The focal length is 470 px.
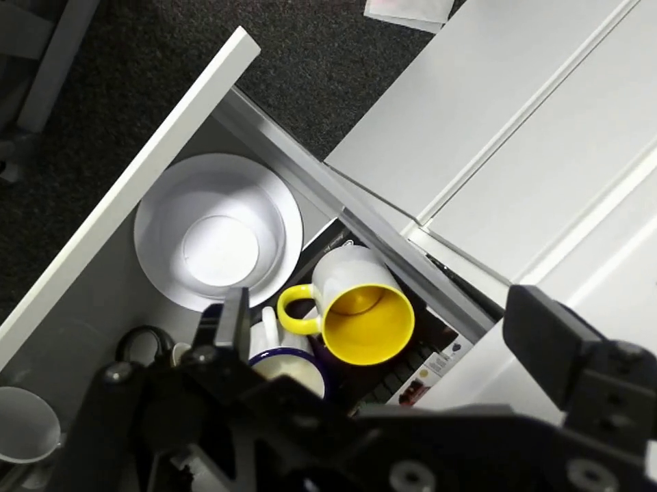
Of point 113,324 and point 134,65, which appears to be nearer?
point 113,324

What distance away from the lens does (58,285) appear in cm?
31.9

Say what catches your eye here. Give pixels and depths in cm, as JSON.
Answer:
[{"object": "grey-looking cup", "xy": [14, 424], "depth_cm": 44.3}, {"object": "plate", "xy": [222, 247], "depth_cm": 42.0}]

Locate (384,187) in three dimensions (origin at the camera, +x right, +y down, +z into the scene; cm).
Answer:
(8.0, -8.6, 69.8)

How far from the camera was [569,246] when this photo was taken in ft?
1.247

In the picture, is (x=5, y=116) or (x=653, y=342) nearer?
(x=653, y=342)

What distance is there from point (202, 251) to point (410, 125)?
48.5cm

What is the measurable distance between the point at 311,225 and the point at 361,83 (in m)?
0.772

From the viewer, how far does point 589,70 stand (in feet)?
1.690

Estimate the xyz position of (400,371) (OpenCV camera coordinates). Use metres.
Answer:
(0.080, 0.142, 0.542)

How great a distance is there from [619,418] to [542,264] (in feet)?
1.058

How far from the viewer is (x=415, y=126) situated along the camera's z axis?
76.1cm

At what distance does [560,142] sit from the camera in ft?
1.543

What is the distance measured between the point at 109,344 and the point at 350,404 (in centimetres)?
27.9

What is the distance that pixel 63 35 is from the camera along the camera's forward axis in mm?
914

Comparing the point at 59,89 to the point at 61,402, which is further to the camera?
the point at 59,89

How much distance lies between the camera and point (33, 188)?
104.8 centimetres

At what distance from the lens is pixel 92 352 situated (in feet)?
1.544
